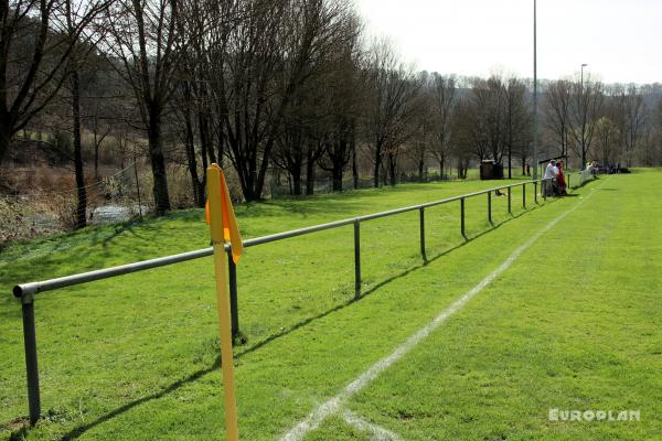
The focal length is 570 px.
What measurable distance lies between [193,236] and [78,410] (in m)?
11.9

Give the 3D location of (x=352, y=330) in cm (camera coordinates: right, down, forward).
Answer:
(23, 118, 611)

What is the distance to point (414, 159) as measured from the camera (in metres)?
74.1

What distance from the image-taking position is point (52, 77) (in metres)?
14.9

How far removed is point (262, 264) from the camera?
1105 cm

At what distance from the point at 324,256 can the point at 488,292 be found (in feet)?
15.7

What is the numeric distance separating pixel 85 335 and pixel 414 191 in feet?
110

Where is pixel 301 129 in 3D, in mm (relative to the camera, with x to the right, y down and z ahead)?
(-1875, -5837, 36344)

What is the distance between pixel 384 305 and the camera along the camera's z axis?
7156 millimetres

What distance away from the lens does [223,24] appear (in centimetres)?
2405

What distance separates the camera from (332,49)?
110 feet

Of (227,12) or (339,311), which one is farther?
(227,12)

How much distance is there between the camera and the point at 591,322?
6.11m

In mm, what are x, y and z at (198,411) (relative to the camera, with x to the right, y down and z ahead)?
(-960, 1383, 4094)

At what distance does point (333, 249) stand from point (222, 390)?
8.29 metres

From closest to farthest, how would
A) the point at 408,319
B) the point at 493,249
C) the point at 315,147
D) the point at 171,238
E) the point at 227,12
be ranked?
the point at 408,319 < the point at 493,249 < the point at 171,238 < the point at 227,12 < the point at 315,147

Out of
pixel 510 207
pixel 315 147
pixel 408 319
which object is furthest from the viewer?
pixel 315 147

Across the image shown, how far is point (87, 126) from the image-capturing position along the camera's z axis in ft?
115

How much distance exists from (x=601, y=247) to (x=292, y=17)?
24.9 m

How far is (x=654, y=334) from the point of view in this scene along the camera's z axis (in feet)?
18.5

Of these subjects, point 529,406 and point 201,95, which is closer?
point 529,406

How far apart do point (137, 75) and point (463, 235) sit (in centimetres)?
1583

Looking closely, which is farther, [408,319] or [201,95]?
[201,95]
